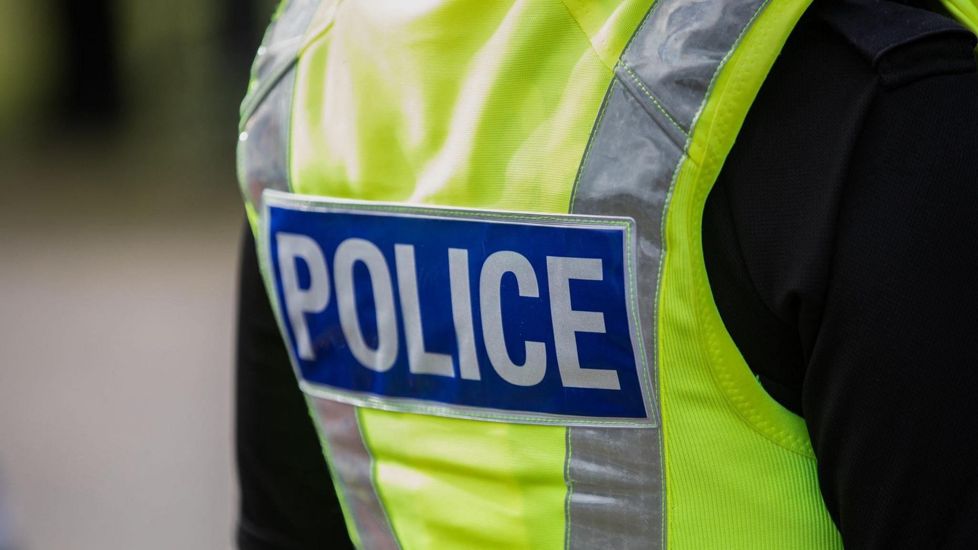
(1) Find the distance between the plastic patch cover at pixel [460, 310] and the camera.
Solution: 95 cm
